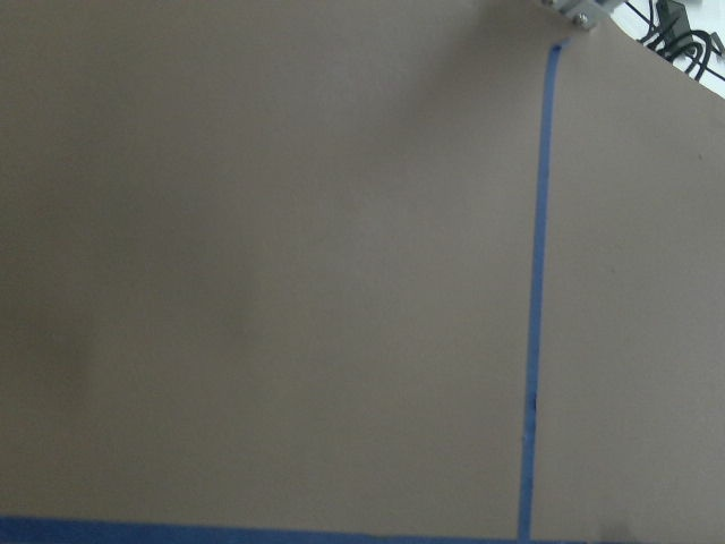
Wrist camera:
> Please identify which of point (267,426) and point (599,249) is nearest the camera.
point (267,426)
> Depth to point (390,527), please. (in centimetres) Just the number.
25.5
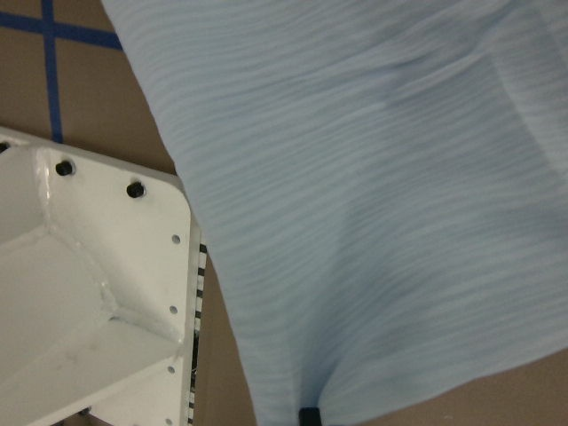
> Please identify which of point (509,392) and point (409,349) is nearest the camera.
point (409,349)
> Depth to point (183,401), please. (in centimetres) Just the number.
34.0
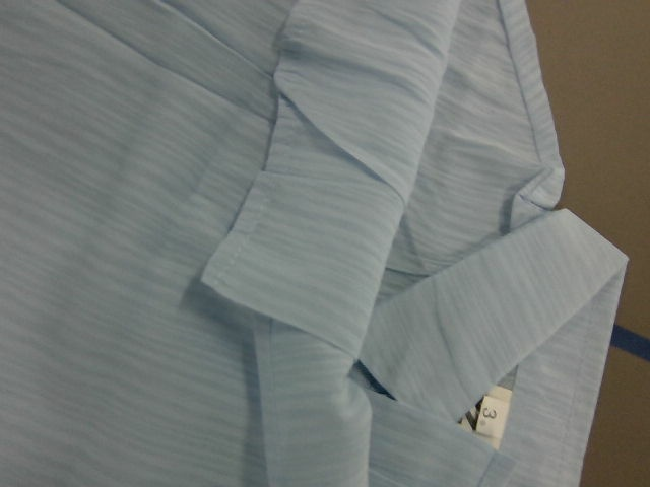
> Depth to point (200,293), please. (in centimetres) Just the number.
18.0
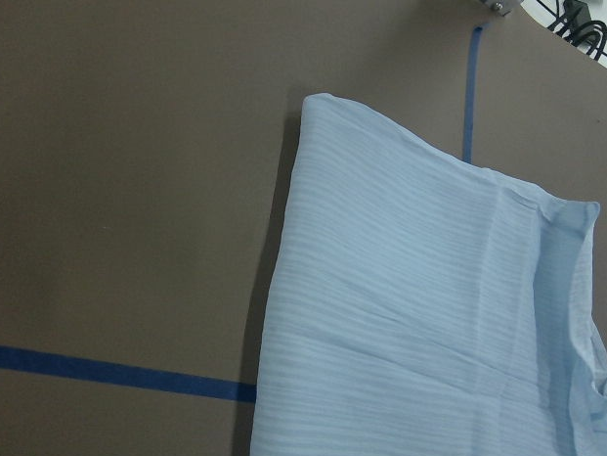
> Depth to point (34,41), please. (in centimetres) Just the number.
24.7
